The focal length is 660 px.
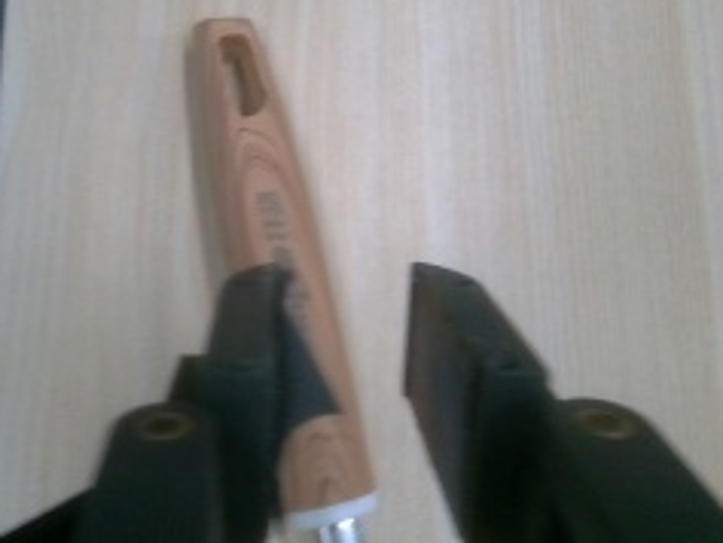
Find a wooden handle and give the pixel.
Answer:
(266,196)

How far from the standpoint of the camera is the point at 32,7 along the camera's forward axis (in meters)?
0.159

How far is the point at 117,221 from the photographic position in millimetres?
158

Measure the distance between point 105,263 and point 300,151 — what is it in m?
0.058

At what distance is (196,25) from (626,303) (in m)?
0.137

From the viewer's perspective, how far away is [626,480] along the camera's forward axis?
65 millimetres

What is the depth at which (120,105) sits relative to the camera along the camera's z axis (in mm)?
162

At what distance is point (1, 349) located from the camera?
0.147 meters

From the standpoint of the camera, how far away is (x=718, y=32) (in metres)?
0.209

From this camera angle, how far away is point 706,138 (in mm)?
203

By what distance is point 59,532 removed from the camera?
0.206 feet

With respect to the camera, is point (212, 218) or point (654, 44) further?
point (654, 44)

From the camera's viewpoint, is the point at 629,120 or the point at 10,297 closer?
the point at 10,297

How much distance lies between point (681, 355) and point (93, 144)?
0.547 ft

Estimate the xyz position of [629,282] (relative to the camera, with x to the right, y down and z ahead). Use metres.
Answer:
(0.073, 0.003, 0.191)

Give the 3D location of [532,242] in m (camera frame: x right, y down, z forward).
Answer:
(0.045, -0.008, 0.186)

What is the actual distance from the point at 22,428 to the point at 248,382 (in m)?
0.101

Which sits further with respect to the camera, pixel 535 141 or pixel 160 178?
pixel 535 141
